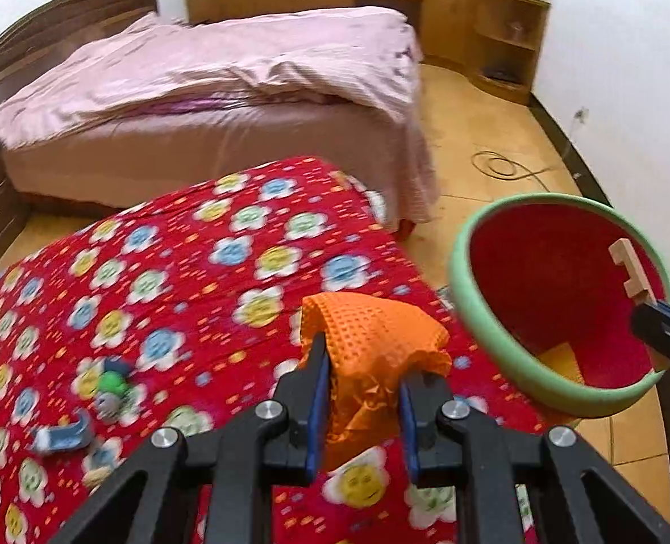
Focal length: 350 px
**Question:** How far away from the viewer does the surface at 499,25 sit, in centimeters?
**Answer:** 188.4 centimeters.

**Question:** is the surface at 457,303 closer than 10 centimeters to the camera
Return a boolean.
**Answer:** False

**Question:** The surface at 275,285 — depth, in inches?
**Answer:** 11.2 inches.

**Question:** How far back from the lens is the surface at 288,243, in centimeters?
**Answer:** 31.6 centimeters.

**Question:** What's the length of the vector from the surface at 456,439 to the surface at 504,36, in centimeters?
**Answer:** 279.6 centimeters.

